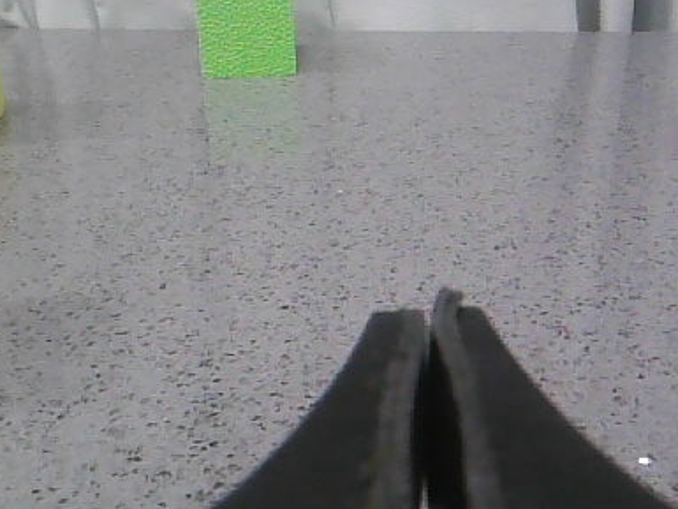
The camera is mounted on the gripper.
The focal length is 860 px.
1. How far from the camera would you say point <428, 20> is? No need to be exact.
Depth: 0.67 metres.
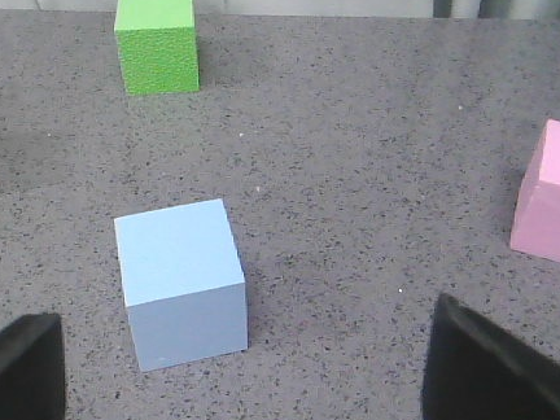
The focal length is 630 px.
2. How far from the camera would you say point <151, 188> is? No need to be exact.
Depth: 0.45 metres.
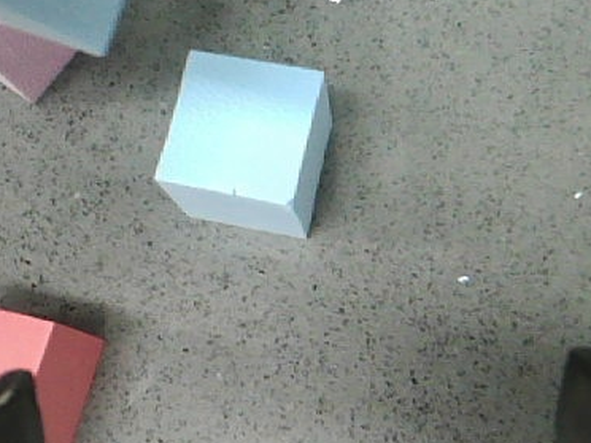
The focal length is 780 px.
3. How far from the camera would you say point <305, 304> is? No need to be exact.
Depth: 0.36 metres.
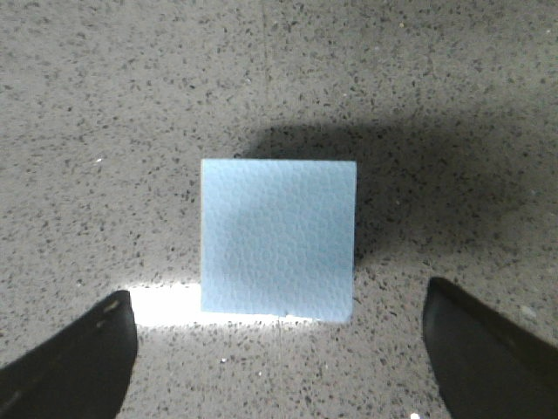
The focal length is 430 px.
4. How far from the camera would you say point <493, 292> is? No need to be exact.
Depth: 0.22 metres.
